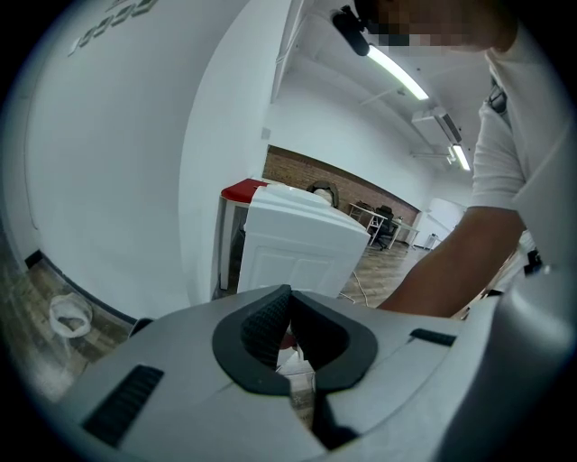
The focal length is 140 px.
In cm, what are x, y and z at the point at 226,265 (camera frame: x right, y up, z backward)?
(-41.8, -26.6, -85.1)

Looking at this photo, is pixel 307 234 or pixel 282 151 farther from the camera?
pixel 282 151

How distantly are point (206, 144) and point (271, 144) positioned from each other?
7.541 feet

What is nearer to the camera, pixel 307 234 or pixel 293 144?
pixel 307 234

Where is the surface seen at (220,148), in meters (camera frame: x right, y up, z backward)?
(-0.268, 0.304, -0.458)

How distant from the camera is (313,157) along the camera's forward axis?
2472 mm

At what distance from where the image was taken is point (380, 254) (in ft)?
8.086

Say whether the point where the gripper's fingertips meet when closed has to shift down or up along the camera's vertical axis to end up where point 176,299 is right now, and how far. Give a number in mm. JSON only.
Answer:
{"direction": "down", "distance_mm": 217}

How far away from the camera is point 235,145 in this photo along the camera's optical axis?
67.5 centimetres

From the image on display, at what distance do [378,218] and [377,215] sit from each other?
153 mm

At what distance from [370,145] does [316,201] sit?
10.838 feet

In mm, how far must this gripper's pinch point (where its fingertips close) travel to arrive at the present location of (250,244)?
159

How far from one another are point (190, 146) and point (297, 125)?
258.5 centimetres

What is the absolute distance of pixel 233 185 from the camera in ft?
2.894

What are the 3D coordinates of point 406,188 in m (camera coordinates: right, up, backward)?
(3.280, 1.070, -3.056)

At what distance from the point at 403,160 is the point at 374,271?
10.065 feet

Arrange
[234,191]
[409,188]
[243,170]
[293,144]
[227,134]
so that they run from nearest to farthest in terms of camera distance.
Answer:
1. [227,134]
2. [234,191]
3. [243,170]
4. [293,144]
5. [409,188]

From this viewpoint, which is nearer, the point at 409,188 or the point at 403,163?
the point at 403,163

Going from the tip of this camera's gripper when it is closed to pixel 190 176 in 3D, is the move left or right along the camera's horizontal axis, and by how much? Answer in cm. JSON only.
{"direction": "left", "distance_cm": 26.3}

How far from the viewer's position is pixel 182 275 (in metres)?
0.346

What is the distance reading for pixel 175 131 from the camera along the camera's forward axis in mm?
206

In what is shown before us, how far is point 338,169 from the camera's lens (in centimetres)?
272.0

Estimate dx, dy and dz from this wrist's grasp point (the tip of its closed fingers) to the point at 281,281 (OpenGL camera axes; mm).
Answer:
(-24, -71, -181)

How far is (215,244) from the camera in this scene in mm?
700

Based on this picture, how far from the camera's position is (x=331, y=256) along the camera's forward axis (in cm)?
28.9

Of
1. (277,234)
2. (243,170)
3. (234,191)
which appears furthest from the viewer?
(243,170)

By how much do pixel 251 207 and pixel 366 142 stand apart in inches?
132.63
